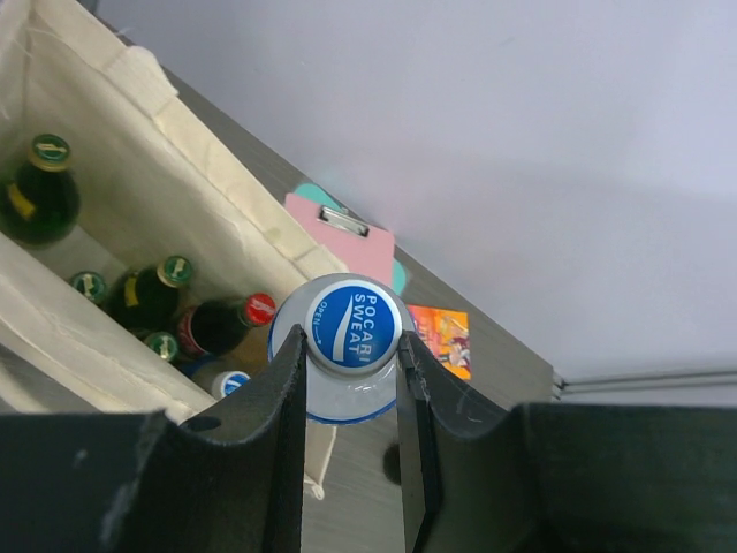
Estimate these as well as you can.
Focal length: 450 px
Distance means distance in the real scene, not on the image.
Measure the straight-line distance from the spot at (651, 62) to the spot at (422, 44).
approx. 0.240 m
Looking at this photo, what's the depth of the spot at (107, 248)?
approx. 0.527 m
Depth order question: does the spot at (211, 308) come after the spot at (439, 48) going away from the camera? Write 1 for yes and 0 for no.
0
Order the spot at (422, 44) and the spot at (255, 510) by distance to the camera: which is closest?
the spot at (255, 510)
